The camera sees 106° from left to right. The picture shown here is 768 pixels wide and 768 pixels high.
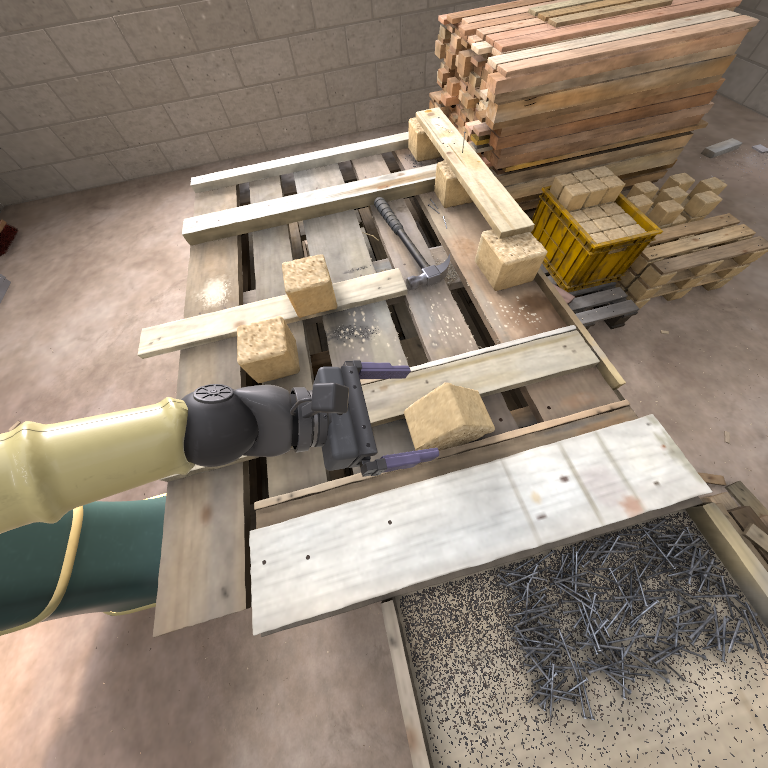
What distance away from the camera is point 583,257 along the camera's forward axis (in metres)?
1.39

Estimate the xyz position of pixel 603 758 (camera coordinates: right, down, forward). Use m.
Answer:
(0.245, 0.419, 0.319)

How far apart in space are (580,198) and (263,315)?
1.64 metres

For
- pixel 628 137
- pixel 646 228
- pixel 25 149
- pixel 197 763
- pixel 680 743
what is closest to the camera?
pixel 680 743

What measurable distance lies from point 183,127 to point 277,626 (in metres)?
3.67

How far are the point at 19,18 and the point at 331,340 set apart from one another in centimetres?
344.5

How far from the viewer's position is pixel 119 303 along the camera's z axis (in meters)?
1.94

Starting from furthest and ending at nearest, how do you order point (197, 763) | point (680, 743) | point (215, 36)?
point (215, 36) → point (197, 763) → point (680, 743)

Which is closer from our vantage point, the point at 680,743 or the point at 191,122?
the point at 680,743

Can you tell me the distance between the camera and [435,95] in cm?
183.2

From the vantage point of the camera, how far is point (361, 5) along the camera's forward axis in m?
2.15

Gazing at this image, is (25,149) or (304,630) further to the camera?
(25,149)

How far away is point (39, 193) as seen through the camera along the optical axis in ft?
8.56

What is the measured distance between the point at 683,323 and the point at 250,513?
223.7 centimetres

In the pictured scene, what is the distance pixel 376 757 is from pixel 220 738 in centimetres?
52.7

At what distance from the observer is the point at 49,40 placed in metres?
1.95

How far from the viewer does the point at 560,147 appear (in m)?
1.51

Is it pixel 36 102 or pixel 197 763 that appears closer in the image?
pixel 197 763

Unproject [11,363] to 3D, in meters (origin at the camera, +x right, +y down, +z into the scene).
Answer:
(-2.306, -0.127, 1.765)

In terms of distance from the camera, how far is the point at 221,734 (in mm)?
961

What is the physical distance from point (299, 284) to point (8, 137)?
375.8 centimetres

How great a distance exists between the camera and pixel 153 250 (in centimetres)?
218.2

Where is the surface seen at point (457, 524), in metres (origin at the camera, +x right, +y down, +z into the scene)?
(0.102, 0.195, 0.397)
